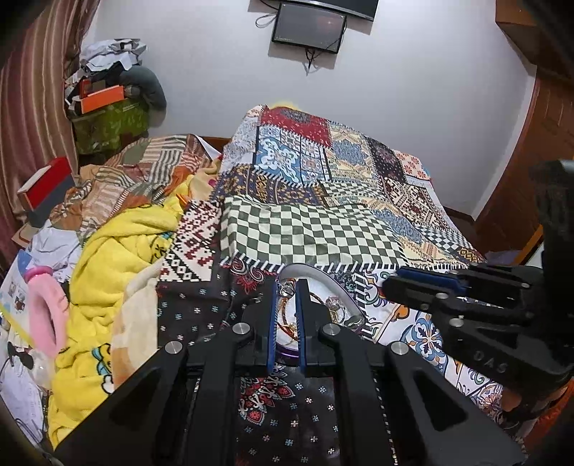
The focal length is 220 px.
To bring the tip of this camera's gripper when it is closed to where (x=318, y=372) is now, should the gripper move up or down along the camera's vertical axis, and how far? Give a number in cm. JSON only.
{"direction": "down", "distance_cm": 1.7}

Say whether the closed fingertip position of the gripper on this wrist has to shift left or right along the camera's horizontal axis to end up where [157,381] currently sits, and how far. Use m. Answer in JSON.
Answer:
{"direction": "left", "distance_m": 0.042}

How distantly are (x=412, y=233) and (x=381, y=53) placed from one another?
4.398ft

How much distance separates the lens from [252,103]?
1.274 metres

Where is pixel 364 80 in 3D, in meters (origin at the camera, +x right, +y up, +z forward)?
(0.495, 0.976, 1.124)

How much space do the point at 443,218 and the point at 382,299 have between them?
54.1cm

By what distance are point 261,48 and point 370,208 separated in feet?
4.161

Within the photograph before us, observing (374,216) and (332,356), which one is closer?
(332,356)

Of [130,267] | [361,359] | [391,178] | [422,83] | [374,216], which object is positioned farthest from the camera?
[422,83]

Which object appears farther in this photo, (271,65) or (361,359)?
(271,65)

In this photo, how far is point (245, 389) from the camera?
14.5 centimetres

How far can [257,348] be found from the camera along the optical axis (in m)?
0.073

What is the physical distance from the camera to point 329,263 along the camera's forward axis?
0.266m

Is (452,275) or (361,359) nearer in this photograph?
(361,359)

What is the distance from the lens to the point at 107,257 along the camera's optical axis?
10.09 inches

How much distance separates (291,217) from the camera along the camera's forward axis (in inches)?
12.08

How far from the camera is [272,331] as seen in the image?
3.19 inches

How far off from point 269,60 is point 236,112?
0.420 meters

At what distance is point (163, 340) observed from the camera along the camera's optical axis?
18.4 centimetres

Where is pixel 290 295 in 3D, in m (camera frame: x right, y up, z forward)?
(0.002, -0.063, 0.209)

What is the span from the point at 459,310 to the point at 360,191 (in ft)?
1.468

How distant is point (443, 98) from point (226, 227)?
1.776m

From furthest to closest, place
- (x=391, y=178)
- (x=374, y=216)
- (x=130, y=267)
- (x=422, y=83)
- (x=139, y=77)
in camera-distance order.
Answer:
1. (x=422, y=83)
2. (x=139, y=77)
3. (x=391, y=178)
4. (x=374, y=216)
5. (x=130, y=267)

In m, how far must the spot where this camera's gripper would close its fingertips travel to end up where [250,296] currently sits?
0.097

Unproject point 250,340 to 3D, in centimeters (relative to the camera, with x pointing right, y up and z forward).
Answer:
(-1.4, -4.2, 7.7)

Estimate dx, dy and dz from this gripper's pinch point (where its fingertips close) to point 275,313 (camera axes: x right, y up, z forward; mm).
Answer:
(-5, -2, -38)

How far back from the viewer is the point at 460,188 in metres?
1.619
